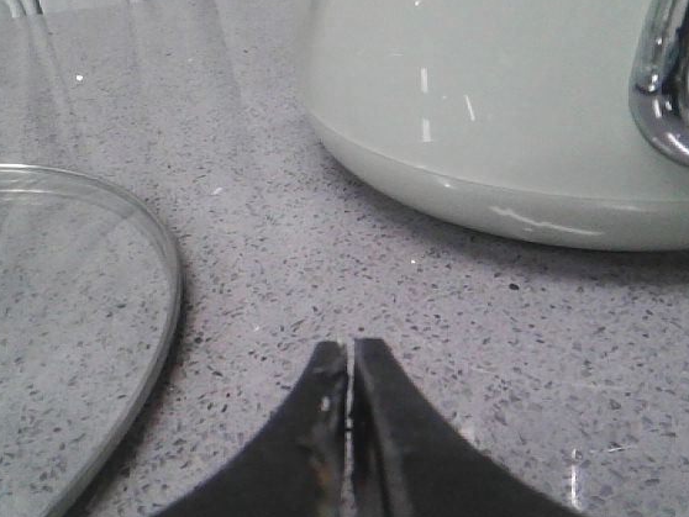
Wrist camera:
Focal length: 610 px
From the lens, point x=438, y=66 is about 18.8 centimetres away.
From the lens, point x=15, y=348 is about 20.6 centimetres away.
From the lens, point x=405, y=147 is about 20.9 centimetres away.
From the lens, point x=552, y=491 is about 15.1 centimetres away.
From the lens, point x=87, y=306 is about 22.1 centimetres away.
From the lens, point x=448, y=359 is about 18.7 centimetres away.
